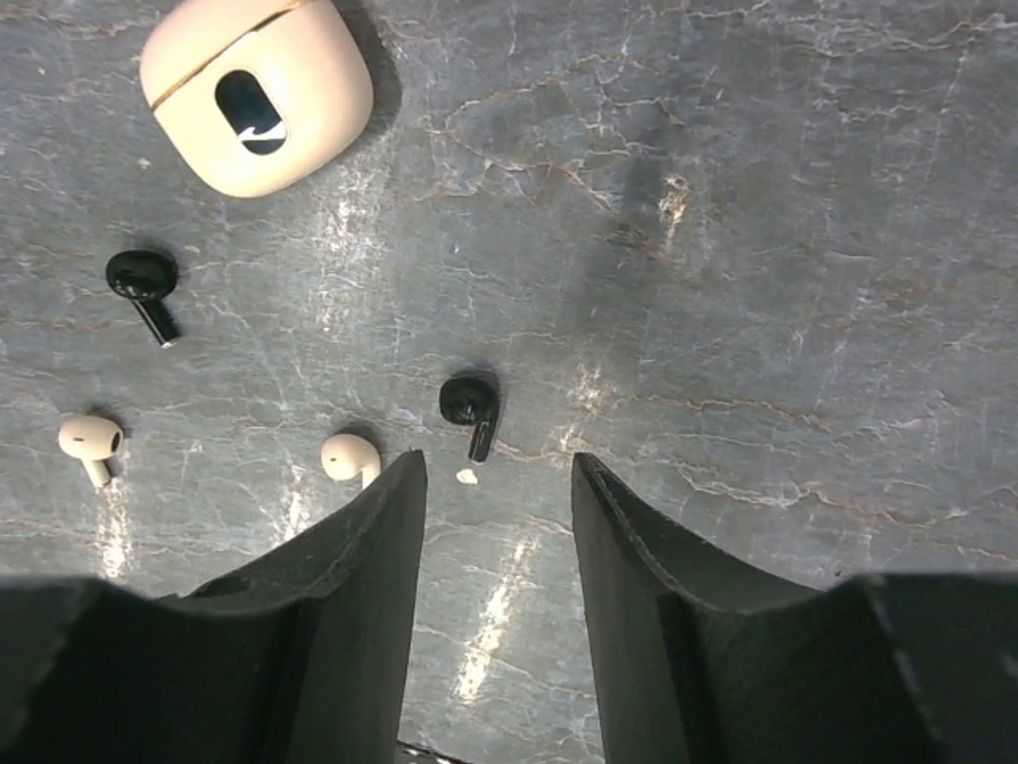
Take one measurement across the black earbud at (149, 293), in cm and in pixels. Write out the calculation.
Real size ≈ 1.7 cm
Edge pixels: (135, 306), (176, 271)
Size in pixels = sqrt((176 - 135)^2 + (306 - 271)^2) = 54 px
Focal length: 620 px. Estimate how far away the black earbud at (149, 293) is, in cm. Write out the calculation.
Distance from the camera = focal length * real size / size in pixels = 620 * 1.7 / 54 = 19.5 cm
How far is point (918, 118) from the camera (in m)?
0.15
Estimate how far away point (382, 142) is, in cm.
16.8
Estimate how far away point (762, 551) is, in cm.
21.0
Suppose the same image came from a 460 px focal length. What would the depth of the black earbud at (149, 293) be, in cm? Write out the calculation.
Distance from the camera = focal length * real size / size in pixels = 460 * 1.7 / 54 = 14.5 cm
